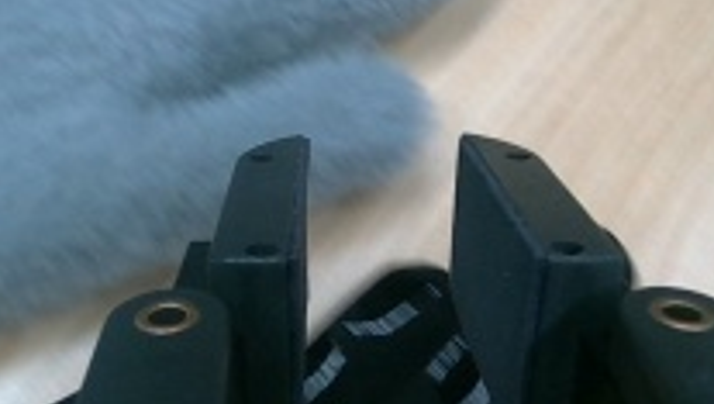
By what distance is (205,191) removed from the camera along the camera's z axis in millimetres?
142

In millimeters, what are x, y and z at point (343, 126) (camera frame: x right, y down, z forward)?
(-3, -15, 150)

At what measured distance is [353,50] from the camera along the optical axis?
16.2cm

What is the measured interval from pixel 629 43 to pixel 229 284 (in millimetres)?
144

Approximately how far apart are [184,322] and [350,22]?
10.3 cm

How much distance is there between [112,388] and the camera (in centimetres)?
6.5

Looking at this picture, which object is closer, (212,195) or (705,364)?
(705,364)

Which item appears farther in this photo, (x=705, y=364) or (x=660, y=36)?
(x=660, y=36)

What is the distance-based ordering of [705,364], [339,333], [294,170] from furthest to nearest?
1. [339,333]
2. [294,170]
3. [705,364]

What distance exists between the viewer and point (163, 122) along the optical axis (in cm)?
14.6

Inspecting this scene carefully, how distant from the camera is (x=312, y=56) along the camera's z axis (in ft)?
0.522

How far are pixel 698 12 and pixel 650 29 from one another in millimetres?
15

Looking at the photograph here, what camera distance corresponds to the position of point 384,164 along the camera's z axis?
0.503 ft

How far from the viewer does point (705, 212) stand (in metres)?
0.170

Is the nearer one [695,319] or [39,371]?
[695,319]

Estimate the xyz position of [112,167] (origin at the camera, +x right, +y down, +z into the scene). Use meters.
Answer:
(-0.046, -0.006, 0.140)

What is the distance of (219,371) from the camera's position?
0.067 meters

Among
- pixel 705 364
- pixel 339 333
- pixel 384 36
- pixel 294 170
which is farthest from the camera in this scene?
pixel 384 36

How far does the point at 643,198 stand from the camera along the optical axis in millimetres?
171

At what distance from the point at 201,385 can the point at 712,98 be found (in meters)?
0.159

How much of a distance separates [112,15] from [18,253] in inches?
1.99

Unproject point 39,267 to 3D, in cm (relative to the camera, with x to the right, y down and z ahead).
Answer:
(-5.9, 1.2, 13.6)

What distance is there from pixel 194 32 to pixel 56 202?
4.4 cm
